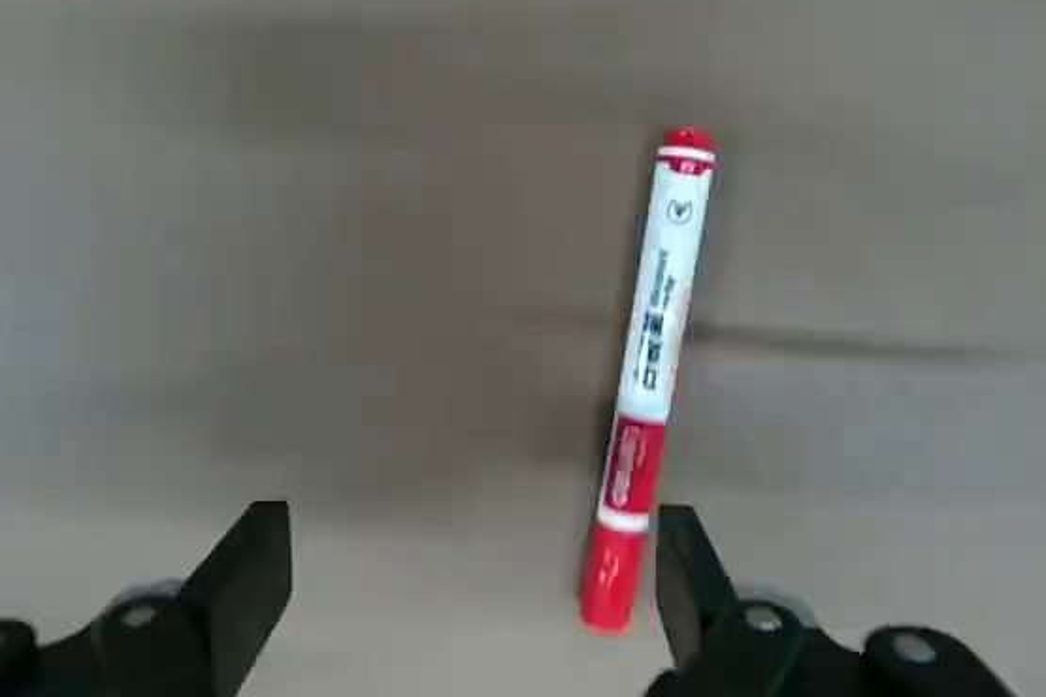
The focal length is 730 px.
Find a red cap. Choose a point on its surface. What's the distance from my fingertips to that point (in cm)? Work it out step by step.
Where the fingertips would meet: pixel (477, 522), depth ≈ 15.6 cm
Red cap: pixel (615, 556), depth ≈ 20.3 cm
Ahead = object depth - fingertip depth = 20.3 - 15.6 = 4.7 cm
Right of the fingertips ≈ 3.6 cm
Down from the fingertips ≈ 2.5 cm
Total distance = sqrt(ahead^2 + right^2 + down^2) = sqrt(4.7^2 + 3.6^2 + 2.5^2) = 6.4 cm
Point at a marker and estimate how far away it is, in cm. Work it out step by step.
Pixel: (686, 161)
Edges: (603, 630), (691, 129)
Span in pixels = sqrt((691 - 603)^2 + (630 - 129)^2) = 509 px
Physical span ≈ 14.3 cm
Depth = focal length * physical span / span in pixels = 730 * 14.3 / 509 = 20.5 cm
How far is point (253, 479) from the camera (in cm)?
21.4
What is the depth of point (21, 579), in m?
0.21
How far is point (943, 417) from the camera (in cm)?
21.6
